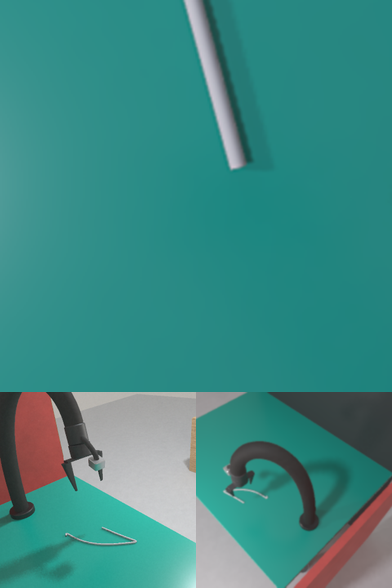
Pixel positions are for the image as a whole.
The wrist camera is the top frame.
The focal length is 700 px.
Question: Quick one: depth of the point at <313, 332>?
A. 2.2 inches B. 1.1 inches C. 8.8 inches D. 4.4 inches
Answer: C

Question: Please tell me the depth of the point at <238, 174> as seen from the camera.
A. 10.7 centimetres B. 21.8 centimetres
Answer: B

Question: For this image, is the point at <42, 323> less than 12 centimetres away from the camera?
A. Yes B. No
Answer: B

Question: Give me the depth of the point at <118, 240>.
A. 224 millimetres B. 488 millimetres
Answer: A

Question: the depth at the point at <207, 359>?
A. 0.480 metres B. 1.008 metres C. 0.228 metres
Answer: C

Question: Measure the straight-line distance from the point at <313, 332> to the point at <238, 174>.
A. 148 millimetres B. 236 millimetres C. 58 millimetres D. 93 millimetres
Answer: C

